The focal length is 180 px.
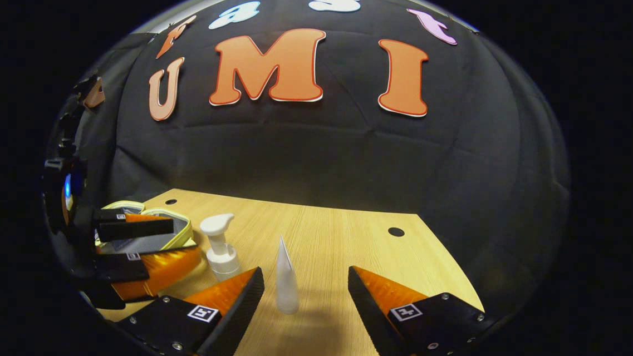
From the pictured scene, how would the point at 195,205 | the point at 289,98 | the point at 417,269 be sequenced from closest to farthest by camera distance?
the point at 417,269, the point at 289,98, the point at 195,205

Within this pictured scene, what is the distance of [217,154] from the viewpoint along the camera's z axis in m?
0.521

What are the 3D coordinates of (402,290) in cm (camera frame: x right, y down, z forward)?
(6.3, 8.7, 9.1)

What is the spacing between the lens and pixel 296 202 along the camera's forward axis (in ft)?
1.930

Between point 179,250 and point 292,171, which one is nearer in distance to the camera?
point 179,250

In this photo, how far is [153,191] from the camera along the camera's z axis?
23.14 inches

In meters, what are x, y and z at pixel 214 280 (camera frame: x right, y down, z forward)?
(-0.186, 0.213, 0.236)

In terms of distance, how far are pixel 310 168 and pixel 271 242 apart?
0.853 feet

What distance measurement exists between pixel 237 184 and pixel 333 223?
14.03 inches

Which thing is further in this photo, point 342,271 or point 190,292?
point 342,271

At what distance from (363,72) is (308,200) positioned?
47.4 centimetres

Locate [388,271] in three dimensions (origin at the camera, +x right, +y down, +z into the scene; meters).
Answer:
(0.158, 0.218, 0.306)

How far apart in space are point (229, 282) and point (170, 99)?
2.343ft

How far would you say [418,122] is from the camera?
0.420m

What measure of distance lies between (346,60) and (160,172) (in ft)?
2.784

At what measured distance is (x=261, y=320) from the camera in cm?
17.7

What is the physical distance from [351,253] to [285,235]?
0.566 feet

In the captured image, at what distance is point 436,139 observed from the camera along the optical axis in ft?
1.416

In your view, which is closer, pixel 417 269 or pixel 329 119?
pixel 417 269

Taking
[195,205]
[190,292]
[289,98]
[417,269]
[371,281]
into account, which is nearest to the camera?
[371,281]

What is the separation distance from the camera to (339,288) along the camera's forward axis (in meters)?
0.262

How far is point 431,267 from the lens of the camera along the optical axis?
305mm

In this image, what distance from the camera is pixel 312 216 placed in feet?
1.712
